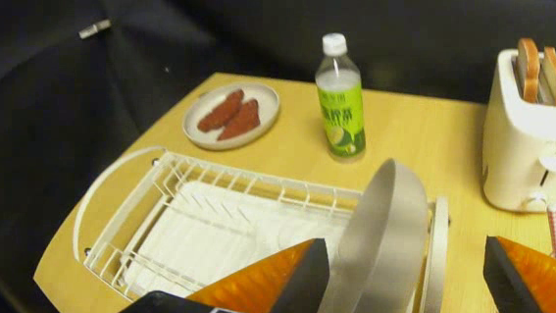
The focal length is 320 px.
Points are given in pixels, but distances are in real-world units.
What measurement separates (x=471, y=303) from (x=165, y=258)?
39.2 cm

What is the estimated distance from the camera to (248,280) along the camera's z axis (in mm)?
120

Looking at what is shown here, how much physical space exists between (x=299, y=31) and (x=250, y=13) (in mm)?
134

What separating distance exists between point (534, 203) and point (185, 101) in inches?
28.94

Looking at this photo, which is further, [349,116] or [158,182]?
[158,182]

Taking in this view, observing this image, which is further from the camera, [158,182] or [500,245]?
[158,182]

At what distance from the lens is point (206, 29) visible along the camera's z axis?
0.809m

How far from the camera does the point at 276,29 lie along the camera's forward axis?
67.5cm

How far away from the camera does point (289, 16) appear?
2.079ft

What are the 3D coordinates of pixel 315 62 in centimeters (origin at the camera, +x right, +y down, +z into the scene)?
(7.5, -23.9, 69.1)

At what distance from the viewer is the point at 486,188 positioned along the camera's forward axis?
347mm

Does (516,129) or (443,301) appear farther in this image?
(443,301)

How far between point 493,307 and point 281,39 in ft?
2.262

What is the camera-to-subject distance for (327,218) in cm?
40.6

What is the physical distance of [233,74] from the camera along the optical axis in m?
0.861

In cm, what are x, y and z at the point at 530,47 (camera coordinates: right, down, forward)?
(28.0, -14.3, 26.3)

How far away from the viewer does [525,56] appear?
10.55 inches
